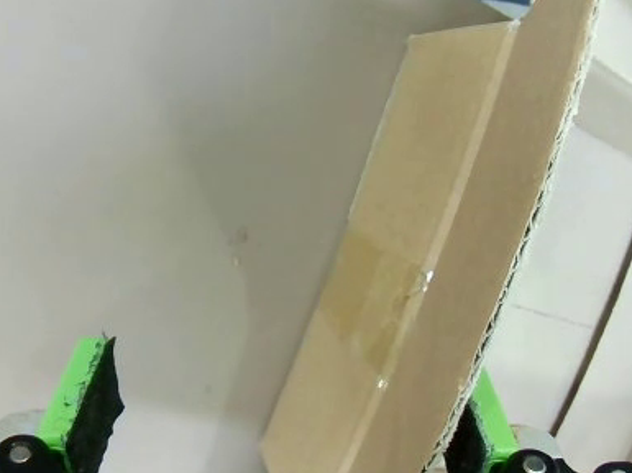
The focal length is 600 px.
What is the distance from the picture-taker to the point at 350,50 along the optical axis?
0.308 m

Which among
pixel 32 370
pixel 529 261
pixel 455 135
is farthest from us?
pixel 529 261

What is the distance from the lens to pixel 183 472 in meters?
0.336

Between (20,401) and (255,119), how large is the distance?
0.667ft

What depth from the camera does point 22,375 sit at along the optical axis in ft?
0.963

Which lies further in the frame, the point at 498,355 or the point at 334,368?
the point at 498,355

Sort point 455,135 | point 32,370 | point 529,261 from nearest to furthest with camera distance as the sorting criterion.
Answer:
point 455,135, point 32,370, point 529,261

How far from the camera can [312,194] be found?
0.320 m

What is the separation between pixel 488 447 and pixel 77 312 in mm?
246

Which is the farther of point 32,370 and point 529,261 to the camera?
point 529,261

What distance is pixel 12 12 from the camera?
25.1 centimetres

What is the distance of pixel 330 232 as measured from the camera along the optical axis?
32.8 cm

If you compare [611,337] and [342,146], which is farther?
[611,337]

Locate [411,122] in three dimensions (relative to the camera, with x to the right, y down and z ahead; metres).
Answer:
(0.047, -0.055, 0.286)

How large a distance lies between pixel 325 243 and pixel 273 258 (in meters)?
0.030

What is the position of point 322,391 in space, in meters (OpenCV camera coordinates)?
(0.004, 0.077, 0.288)

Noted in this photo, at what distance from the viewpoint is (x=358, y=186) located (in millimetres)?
326

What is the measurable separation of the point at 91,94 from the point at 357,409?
19.5cm

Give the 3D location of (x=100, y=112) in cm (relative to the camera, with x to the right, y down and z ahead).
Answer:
(-10.6, -6.1, 27.6)

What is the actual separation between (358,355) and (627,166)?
25.4 cm

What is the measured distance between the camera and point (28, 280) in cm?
28.3

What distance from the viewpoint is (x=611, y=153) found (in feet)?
1.229

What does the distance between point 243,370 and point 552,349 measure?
21.8 centimetres
